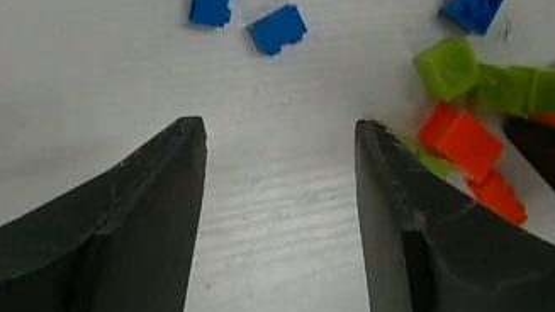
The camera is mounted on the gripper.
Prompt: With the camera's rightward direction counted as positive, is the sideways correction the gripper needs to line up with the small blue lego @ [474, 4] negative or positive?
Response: positive

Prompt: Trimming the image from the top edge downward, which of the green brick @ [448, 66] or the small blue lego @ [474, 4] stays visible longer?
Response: the green brick

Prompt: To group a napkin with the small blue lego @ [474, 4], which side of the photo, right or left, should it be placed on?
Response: right

